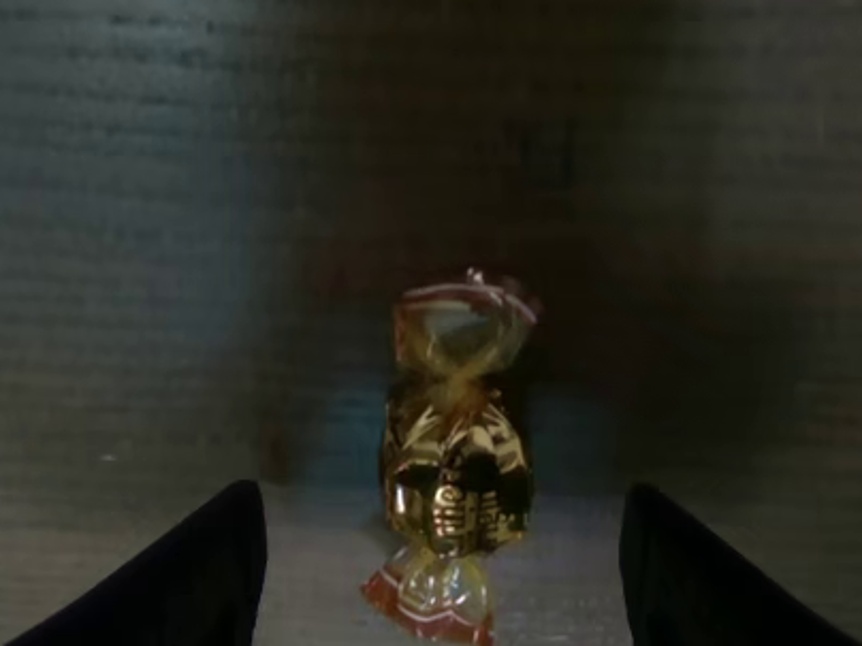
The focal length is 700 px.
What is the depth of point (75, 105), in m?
0.084
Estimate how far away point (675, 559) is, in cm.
7.8
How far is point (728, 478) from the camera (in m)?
0.106
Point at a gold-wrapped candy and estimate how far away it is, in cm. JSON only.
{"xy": [451, 450], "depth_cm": 8.9}
